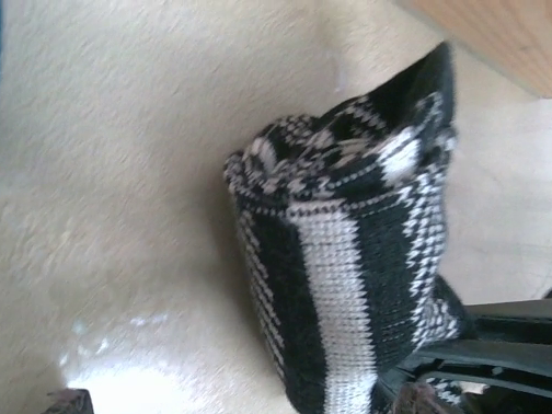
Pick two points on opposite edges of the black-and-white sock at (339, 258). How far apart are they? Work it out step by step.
Real size ≈ 4.7 cm
Edge pixels: (250, 280), (446, 234)
Size in pixels = √((446 − 250)² + (280 − 234)²) = 201 px
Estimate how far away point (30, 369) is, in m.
0.09
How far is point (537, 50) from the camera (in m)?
0.20
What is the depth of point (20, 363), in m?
0.09
